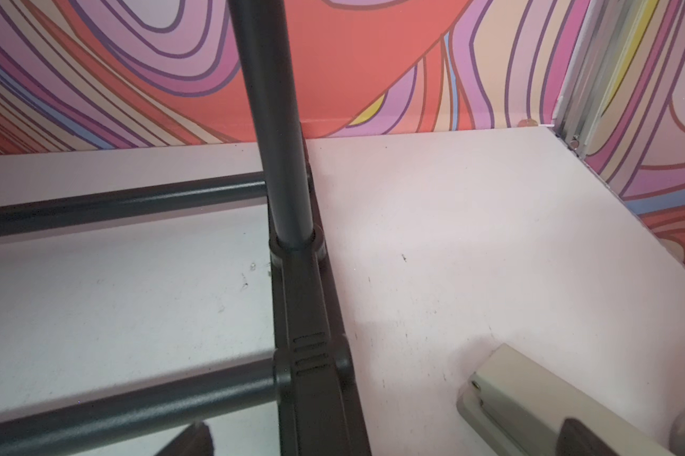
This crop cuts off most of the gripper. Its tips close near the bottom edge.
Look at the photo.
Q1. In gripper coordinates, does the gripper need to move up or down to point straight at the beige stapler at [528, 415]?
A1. down

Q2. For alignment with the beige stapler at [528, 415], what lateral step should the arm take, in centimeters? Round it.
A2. right by 6

